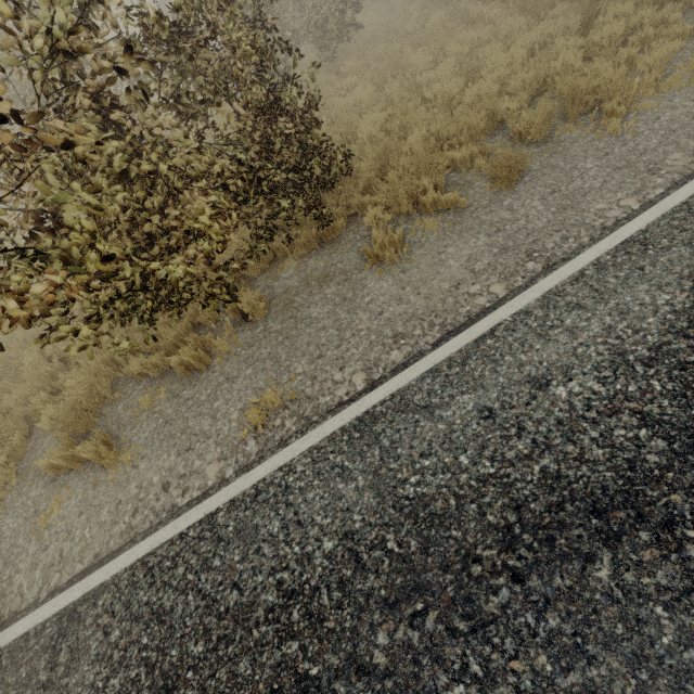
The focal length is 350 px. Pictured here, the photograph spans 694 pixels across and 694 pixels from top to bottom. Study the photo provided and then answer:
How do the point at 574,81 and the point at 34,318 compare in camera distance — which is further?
the point at 574,81

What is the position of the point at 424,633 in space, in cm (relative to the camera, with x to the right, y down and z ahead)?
(52, 194, 235)

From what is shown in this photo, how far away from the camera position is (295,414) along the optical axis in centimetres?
405

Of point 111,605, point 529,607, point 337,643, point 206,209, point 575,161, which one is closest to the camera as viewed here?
point 529,607

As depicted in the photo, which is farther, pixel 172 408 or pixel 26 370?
pixel 26 370

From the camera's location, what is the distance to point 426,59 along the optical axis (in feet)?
29.9

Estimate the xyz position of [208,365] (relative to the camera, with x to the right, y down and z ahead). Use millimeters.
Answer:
(-2056, 282, 5160)

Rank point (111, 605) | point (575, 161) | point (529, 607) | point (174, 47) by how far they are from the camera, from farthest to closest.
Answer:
point (575, 161) → point (174, 47) → point (111, 605) → point (529, 607)

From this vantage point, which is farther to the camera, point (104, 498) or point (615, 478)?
point (104, 498)

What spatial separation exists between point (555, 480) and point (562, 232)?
126 inches

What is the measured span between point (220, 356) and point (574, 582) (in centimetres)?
464

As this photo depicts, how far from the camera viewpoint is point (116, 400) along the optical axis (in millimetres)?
5418

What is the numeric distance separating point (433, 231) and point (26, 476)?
7.01 meters

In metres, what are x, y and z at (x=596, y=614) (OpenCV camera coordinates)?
(1.53, 1.63, 2.12)

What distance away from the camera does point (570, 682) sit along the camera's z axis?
6.53 feet

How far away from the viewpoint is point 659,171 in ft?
14.4

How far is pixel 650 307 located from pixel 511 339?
1.21 metres

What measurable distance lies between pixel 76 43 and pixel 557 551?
4.86 meters

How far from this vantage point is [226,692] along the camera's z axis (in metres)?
2.54

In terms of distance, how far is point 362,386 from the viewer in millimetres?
3971

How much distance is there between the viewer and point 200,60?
419 centimetres

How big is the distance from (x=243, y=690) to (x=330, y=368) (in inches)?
115

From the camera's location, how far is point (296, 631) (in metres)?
2.62
